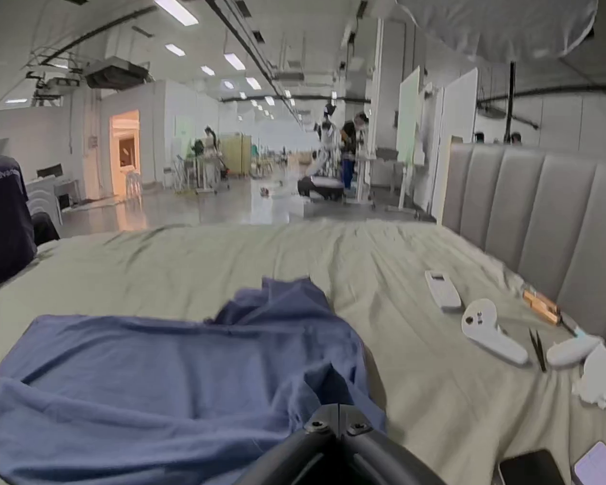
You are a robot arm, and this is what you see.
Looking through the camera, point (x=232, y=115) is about 6.88 meters away.
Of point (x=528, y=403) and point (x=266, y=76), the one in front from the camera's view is point (x=528, y=403).
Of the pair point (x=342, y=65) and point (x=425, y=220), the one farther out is point (x=342, y=65).
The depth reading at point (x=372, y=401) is 0.25 meters.
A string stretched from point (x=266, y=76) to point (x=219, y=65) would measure 1.36 meters.
